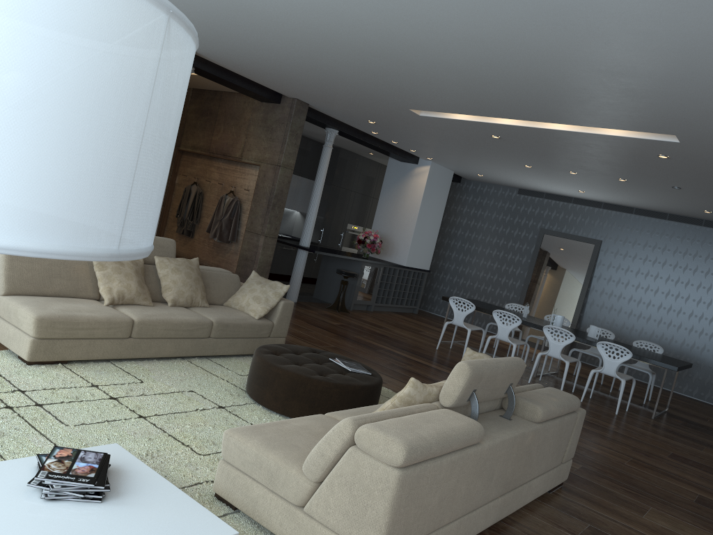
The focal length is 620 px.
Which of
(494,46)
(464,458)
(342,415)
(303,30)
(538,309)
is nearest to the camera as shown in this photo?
(464,458)

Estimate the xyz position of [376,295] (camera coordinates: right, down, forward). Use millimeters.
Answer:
(367, 508, 11405)

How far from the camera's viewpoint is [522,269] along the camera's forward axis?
40.6 feet

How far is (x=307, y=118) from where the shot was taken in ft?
31.3

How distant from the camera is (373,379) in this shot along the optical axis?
4.79 m

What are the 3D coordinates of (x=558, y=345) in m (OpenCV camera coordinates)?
(2.61, 1.01, 7.99)

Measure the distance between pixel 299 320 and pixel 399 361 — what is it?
1.81 m

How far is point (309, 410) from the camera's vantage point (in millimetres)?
4406

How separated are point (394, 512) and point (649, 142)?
5.21 m

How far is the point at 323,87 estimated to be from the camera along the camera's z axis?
745 centimetres

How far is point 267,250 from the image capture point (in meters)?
8.85

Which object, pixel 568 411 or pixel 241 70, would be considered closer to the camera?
pixel 568 411

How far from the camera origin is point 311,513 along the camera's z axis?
267 cm

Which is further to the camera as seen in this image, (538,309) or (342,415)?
(538,309)

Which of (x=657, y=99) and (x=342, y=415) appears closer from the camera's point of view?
(x=342, y=415)

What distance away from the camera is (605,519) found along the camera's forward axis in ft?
13.3

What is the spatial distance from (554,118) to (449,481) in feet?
14.7

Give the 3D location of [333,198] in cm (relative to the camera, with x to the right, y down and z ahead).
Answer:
(-50, -149, 1324)

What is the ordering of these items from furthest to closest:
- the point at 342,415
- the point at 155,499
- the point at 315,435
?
the point at 342,415
the point at 315,435
the point at 155,499

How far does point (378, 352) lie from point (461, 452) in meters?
4.88

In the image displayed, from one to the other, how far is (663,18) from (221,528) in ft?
11.2

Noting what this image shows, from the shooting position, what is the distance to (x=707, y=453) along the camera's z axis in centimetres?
664

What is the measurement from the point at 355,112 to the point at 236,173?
2092mm
